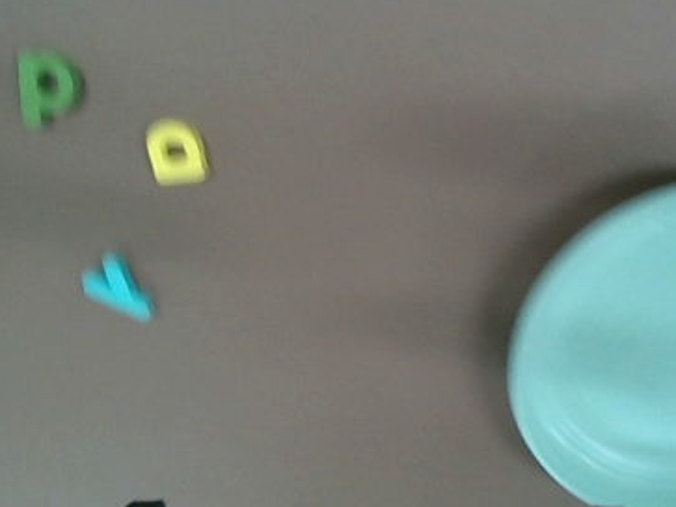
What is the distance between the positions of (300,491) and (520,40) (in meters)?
0.279

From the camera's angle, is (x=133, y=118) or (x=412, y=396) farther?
(x=412, y=396)

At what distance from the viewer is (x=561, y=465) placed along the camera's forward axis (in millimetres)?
376

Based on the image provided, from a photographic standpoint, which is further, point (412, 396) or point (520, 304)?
point (412, 396)

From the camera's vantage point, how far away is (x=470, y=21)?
314 mm

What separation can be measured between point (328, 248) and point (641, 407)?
18.9 centimetres

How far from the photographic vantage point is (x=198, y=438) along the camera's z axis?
0.420m

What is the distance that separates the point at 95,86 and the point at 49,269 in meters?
0.100

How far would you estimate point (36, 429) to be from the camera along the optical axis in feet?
1.409

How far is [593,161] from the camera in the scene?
0.330 m

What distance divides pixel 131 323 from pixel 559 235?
227 mm

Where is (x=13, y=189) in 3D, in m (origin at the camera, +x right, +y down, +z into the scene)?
(-0.156, -0.031, 0.373)

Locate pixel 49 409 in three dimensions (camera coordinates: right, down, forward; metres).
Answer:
(-0.159, 0.087, 0.423)

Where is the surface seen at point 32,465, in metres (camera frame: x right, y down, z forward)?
(-0.175, 0.123, 0.440)

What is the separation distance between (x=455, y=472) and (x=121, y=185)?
0.780ft

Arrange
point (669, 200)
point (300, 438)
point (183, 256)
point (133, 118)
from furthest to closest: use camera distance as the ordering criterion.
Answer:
point (300, 438) > point (183, 256) > point (133, 118) > point (669, 200)

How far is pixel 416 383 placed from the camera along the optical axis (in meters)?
0.389

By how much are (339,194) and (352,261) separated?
0.036m

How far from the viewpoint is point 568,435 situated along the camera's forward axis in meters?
0.377

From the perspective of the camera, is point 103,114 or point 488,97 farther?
point 103,114

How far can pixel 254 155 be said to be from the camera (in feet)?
1.152

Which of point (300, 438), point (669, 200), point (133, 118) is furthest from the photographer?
point (300, 438)

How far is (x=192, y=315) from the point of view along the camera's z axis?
1.276ft
